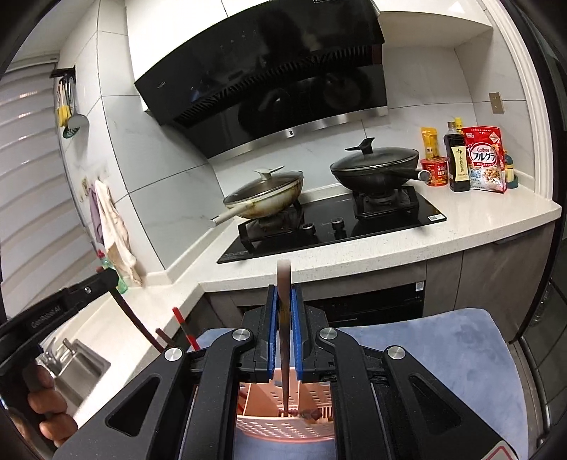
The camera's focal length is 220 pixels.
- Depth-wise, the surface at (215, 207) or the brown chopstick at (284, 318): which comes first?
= brown chopstick at (284, 318)
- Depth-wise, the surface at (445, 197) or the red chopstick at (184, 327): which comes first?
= red chopstick at (184, 327)
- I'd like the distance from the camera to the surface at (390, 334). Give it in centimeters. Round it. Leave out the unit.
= 35
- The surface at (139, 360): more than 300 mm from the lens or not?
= yes
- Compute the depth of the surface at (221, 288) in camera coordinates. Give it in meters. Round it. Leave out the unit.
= 0.64
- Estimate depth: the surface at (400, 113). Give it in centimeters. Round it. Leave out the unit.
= 79
